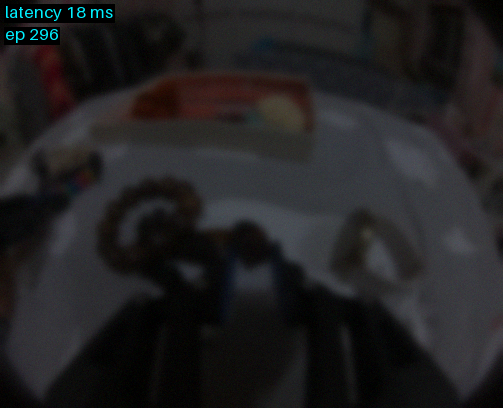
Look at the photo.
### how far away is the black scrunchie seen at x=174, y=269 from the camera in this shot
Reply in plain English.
Estimated at 10.9 centimetres.

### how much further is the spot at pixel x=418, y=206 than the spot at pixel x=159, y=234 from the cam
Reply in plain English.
My estimate is 4.3 centimetres.

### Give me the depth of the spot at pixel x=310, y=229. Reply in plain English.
The depth is 14.1 centimetres.

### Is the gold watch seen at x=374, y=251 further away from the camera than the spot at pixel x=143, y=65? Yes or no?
no

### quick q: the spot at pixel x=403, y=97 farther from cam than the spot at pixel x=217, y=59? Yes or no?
no

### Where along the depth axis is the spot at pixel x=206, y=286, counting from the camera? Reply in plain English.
Approximately 6.9 centimetres.

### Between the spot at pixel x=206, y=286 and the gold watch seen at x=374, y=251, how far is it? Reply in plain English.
I'd say 12.6 centimetres.

